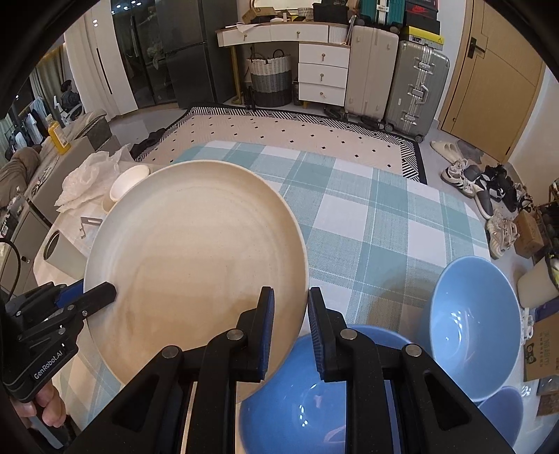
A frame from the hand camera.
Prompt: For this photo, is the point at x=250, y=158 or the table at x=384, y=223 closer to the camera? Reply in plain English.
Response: Of the point at x=250, y=158 and the table at x=384, y=223, nearest the camera position is the table at x=384, y=223.

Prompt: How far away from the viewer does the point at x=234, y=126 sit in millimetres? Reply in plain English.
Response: Along the camera's viewing axis, the point at x=234, y=126 is 1542 millimeters out.

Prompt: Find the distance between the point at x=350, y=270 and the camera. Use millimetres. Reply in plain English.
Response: The estimated depth of the point at x=350, y=270 from the camera is 307 millimeters.

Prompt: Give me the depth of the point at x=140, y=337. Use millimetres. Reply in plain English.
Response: Seen from the camera, the point at x=140, y=337 lies at a depth of 146 millimeters.

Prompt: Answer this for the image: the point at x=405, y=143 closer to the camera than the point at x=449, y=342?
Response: No.

